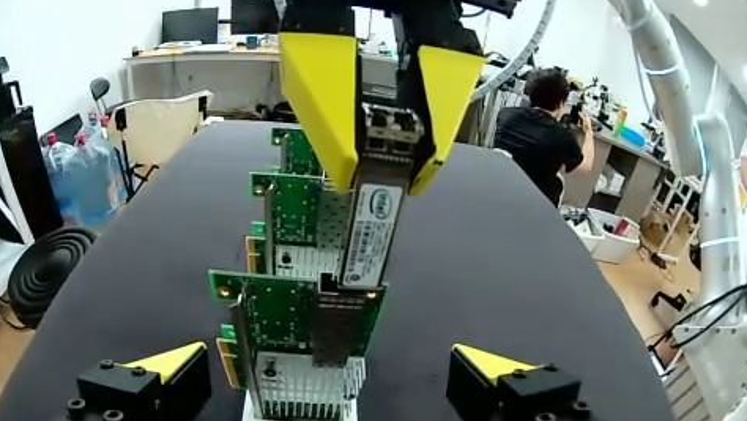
Input: Before I do anything, I need to know how wide the white label is. I need it in centimetres. Return JSON.
Output: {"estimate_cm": 1.2}
Input: camera to the white label distance pls
I need it in centimetres. Return JSON.
Output: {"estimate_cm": 9.5}
